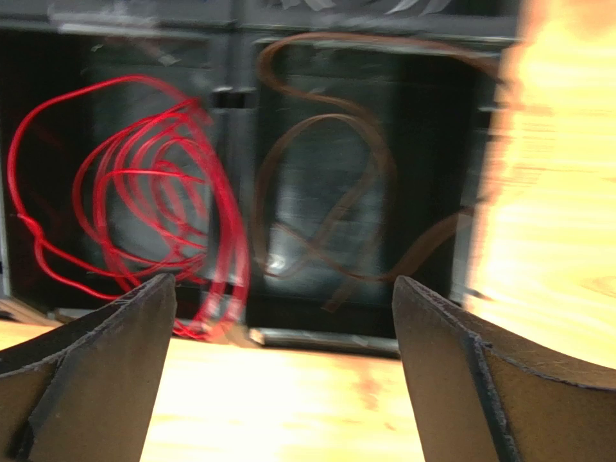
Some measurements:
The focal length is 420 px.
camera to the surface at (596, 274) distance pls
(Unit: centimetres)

28

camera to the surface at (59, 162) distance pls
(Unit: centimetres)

24

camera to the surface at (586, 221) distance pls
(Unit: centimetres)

27

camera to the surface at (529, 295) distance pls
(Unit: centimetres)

28

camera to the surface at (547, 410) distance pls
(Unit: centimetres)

6

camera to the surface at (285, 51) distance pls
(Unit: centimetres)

19

